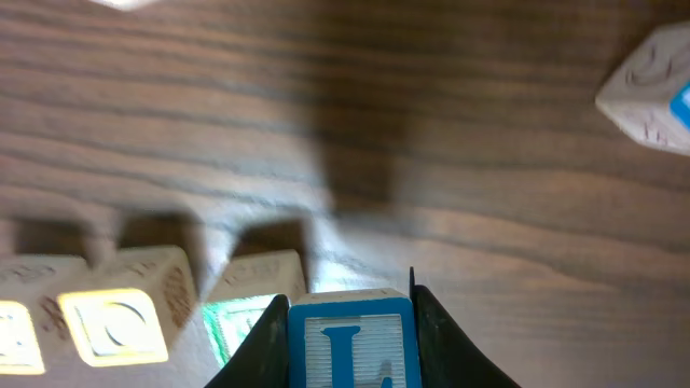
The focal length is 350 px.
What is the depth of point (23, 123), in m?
0.125
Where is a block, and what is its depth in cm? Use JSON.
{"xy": [350, 328], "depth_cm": 8.3}
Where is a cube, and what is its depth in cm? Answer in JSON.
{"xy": [37, 276], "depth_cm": 12.9}
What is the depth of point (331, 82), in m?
0.122
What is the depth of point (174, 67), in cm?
12.0
